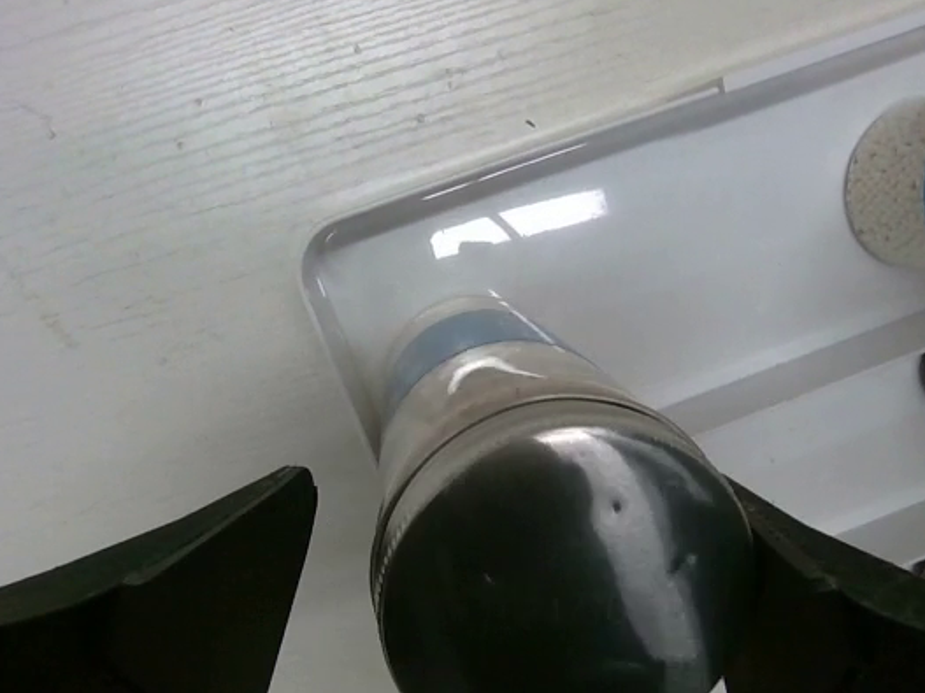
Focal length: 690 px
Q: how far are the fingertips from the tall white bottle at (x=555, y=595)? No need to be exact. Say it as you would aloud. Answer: Fifty-four millimetres
